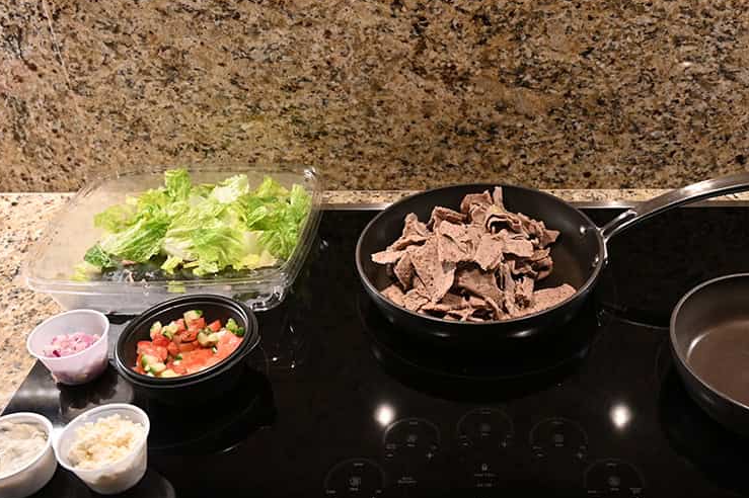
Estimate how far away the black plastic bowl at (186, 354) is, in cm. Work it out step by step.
Opposite edges: (115, 346), (256, 345)
Real size ≈ 18.8 cm
Apparent size = √((256 − 115)² + (346 − 345)²) = 141 px
Focal length ≈ 750 px
Depth = focal length × real size / apparent size = 750 × 18.8 / 141 = 100.0 cm
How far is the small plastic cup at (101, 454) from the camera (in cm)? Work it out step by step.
Opposite edges: (53, 449), (147, 449)
Real size ≈ 10.9 cm
Apparent size = 147 − 53 = 94 px
Depth = focal length × real size / apparent size = 750 × 10.9 / 94 = 87.0 cm
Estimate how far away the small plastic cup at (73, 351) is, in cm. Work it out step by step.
Opposite edges: (26, 346), (109, 346)
Real size ≈ 11.4 cm
Apparent size = 109 − 26 = 83 px
Depth = focal length × real size / apparent size = 750 × 11.4 / 83 = 103.0 cm
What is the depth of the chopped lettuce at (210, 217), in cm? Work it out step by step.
Opposite edges: (94, 222), (304, 229)
Real size ≈ 33.8 cm
Apparent size = √((304 − 94)² + (229 − 222)²) = 210 px
Depth = focal length × real size / apparent size = 750 × 33.8 / 210 = 120.7 cm
